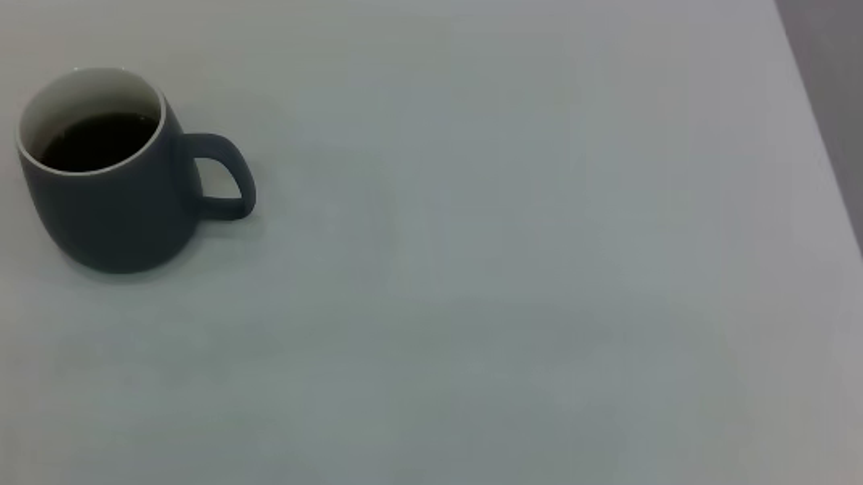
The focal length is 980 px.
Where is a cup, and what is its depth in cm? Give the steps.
Location: (124, 216)
Opposite edges: (76, 70), (177, 251)
Apparent size = sqrt((177 - 76)^2 + (251 - 70)^2) = 207 px
Physical size ≈ 11.7 cm
Distance from the camera = focal length * physical size / apparent size = 980 * 11.7 / 207 = 55.4 cm
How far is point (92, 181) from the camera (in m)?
0.52
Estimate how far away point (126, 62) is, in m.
0.68
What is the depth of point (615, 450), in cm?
52.4
